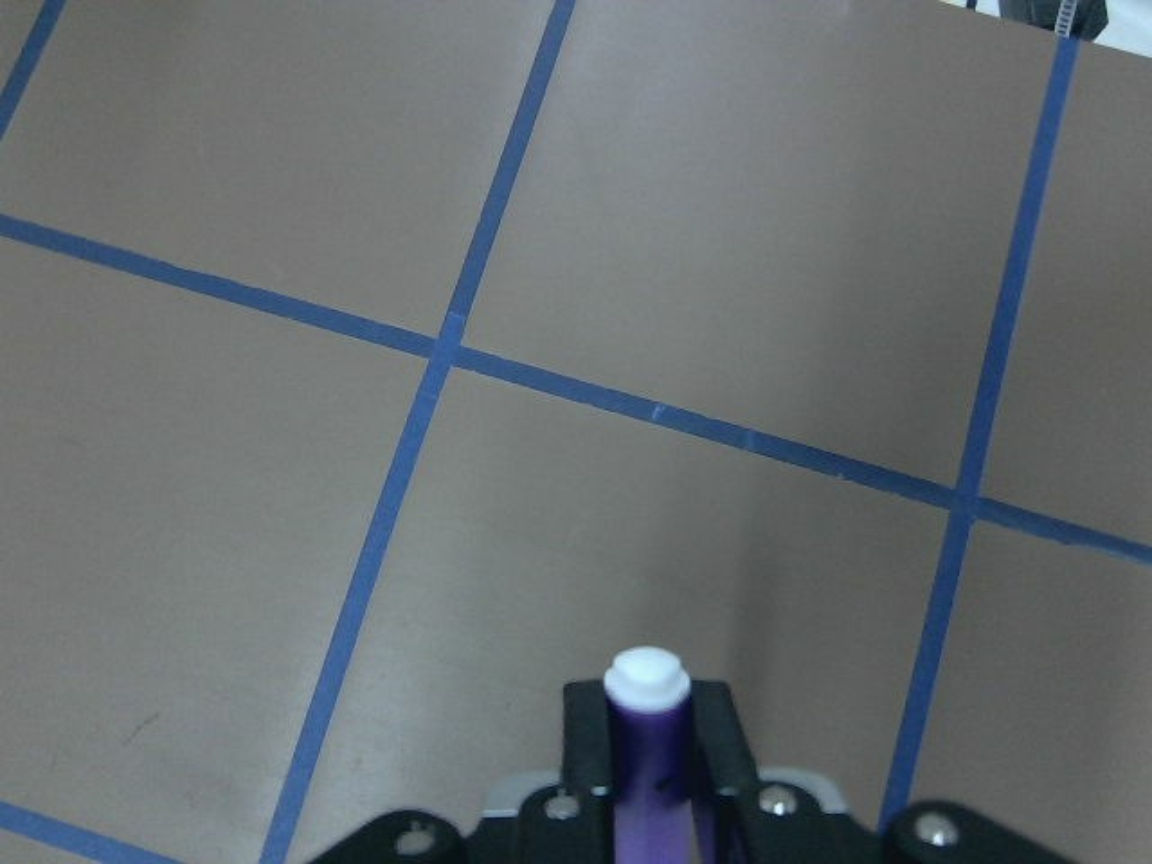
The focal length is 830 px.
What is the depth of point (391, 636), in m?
0.354
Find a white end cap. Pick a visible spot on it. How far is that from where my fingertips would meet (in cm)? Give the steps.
Where the fingertips would meet: at (645, 734), depth ≈ 16.0 cm
White end cap: at (645, 679), depth ≈ 13.7 cm
Ahead = object depth − fingertip depth = 13.7 − 16.0 = -2.3 cm
Right of the fingertips ≈ -0.2 cm
Down from the fingertips ≈ -1.7 cm
Distance = √(ahead² + right² + down²) = √((-2.3)² + (-0.2)² + (-1.7)²) = 2.9 cm
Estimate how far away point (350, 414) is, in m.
0.370
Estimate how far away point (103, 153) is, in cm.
39.0
